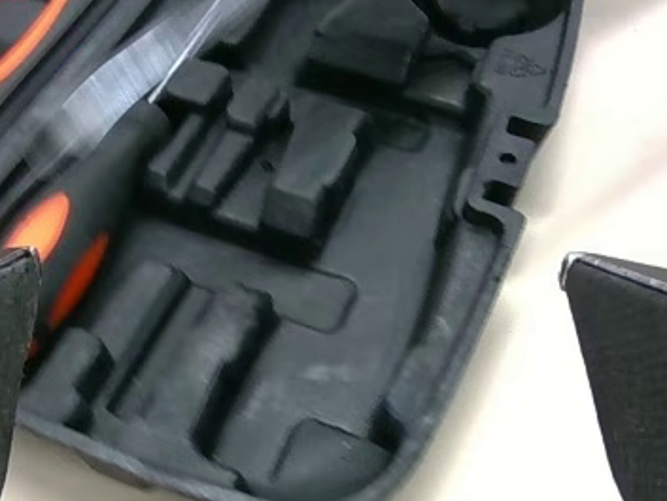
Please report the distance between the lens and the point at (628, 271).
9.1 centimeters.
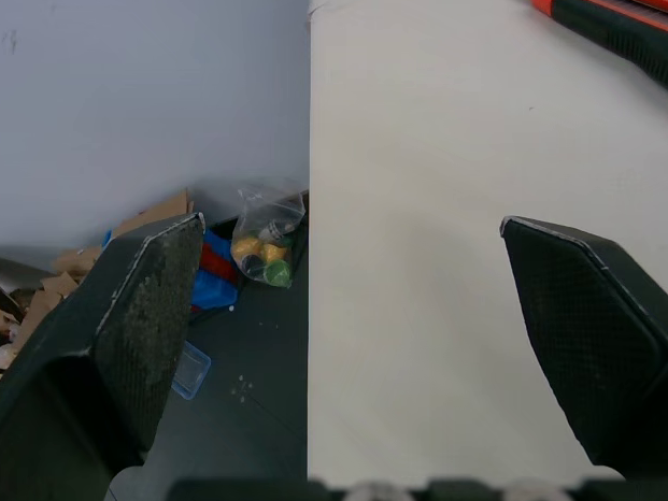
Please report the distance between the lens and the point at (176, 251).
8.1 centimeters.
